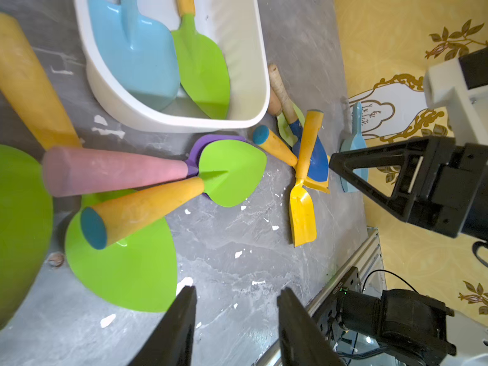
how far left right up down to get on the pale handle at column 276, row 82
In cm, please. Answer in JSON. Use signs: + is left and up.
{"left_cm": -6.6, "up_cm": 7.2}

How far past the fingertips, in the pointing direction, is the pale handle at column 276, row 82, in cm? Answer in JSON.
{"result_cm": 27.3}

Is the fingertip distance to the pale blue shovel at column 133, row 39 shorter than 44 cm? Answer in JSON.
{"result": true}

